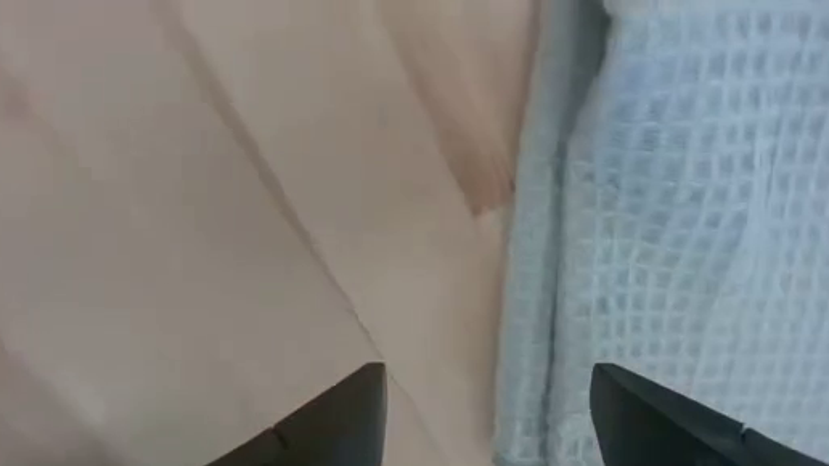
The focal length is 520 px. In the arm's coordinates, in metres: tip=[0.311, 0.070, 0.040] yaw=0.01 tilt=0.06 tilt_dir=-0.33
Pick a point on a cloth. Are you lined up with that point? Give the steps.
Cloth: pixel (730, 265)
Spot straight below the gripper: (467, 291)
Gap right in the image ≈ 0.076 m
Gap up in the image ≈ 0.009 m
Image right, in the arm's axes = (cos(yaw), sin(yaw)) = (cos(0.01), sin(0.01)) = (1.000, 0.010)
Image up, in the arm's axes = (-sin(yaw), cos(yaw)) = (-0.010, 1.000)
Move = gap right × image right + gap up × image up = 0.076 × (1.000, 0.010) + 0.009 × (-0.010, 1.000) = (0.076, 0.010) m
Target = tip + move = (0.311, 0.070) + (0.076, 0.010) = (0.387, 0.080) m
Length of the move = √(0.076² + 0.010²) = 0.077 m
Lined up (within 0.02 m)? 0.077 ≥ 0.02, so no
